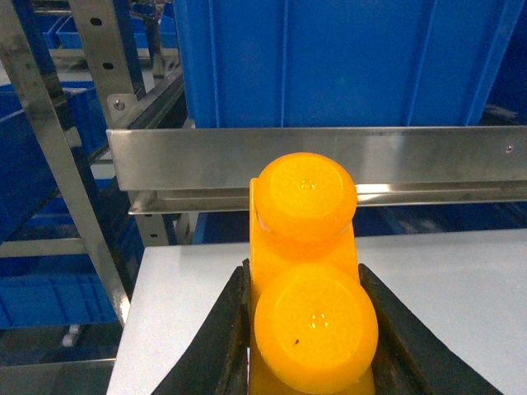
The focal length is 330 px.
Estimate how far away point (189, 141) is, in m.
0.336
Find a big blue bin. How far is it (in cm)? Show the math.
Position in the image: (347, 62)
Opposite edges: (182, 63), (500, 63)
Size in the image = 500 - 182 = 318 px
Actual size ~ 31.6 cm
Depth = focal length * actual size / size in the image = 330 * 31.6 / 318 = 32.8 cm
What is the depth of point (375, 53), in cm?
31.6
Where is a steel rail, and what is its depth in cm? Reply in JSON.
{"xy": [354, 152], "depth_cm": 35.5}
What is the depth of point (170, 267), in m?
0.422
